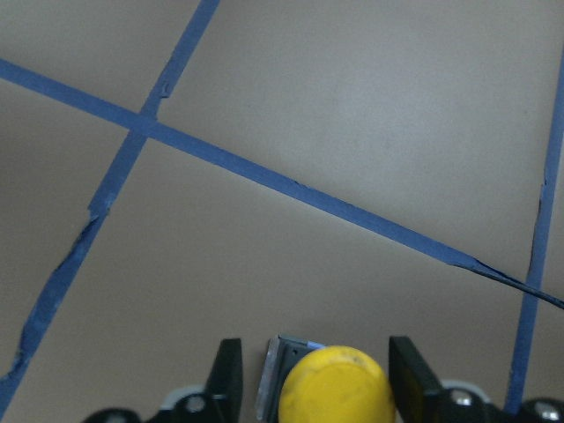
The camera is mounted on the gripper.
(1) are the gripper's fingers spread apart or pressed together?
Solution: spread apart
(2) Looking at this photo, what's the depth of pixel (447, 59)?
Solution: Along the camera's viewing axis, pixel (447, 59) is 266 millimeters out.
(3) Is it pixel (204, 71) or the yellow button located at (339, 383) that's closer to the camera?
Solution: Of the two, pixel (204, 71) and the yellow button located at (339, 383), the one nearest the camera is the yellow button located at (339, 383).
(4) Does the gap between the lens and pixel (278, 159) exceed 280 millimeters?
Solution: No
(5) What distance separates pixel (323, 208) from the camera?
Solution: Pixel (323, 208) is at a depth of 224 millimeters.
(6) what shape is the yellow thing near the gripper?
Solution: round
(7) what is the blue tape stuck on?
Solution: a plain greyish surface
